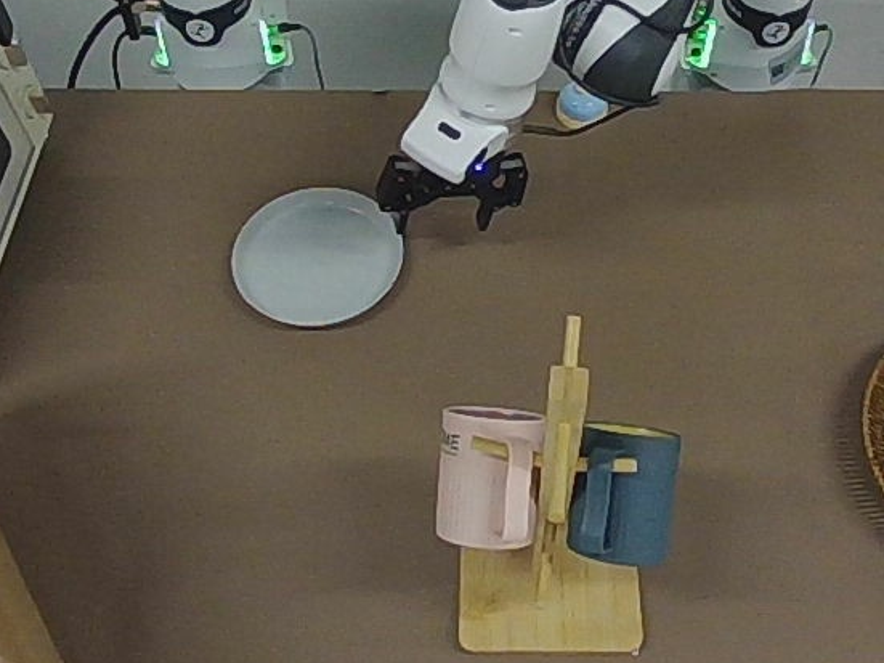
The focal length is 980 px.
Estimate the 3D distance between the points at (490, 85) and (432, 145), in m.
0.076
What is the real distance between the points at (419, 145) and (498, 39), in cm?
12.5
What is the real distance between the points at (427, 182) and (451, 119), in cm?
11.5
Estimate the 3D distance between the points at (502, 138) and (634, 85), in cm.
12.8
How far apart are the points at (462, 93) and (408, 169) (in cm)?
13.4
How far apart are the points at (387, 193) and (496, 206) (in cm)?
12.6
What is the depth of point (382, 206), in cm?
99.6
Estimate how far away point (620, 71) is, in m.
0.854
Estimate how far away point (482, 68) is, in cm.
82.8
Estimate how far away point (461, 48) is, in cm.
83.2
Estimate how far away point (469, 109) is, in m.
0.867
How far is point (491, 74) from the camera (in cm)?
83.1
